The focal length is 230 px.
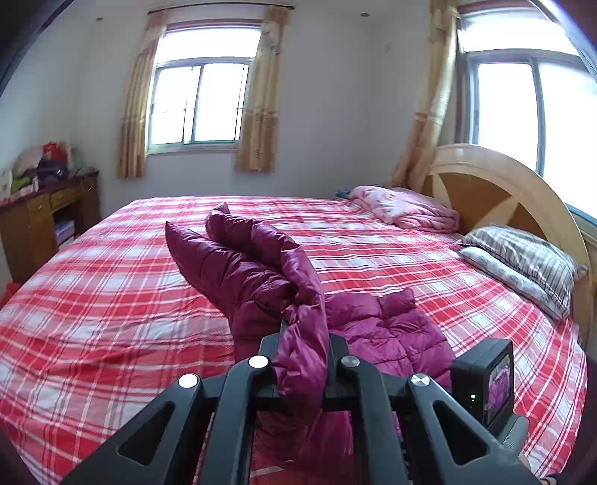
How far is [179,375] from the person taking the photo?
247 millimetres

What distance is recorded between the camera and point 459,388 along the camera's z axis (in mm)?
110

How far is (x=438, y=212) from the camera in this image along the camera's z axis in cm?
107.3

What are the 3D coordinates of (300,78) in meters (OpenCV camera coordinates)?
(0.000, -1.717, 1.741)

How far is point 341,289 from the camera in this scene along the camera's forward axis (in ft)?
1.617

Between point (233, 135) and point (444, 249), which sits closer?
point (444, 249)

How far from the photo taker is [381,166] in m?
2.108

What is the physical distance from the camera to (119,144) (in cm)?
148.0

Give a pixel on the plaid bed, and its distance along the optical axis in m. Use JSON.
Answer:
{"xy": [112, 317], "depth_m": 0.307}

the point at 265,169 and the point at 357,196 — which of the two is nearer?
the point at 357,196

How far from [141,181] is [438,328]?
2455mm

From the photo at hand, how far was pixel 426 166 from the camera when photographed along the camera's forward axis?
4.288 feet

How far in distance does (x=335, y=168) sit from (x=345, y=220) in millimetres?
1390

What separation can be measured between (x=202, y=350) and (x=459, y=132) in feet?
5.346

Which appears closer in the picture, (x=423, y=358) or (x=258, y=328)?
(x=258, y=328)

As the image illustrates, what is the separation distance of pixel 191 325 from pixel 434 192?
4.970 feet

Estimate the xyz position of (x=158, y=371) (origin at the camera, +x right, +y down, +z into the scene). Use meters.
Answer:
(-0.193, 0.156, 0.244)

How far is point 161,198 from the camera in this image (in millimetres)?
1188
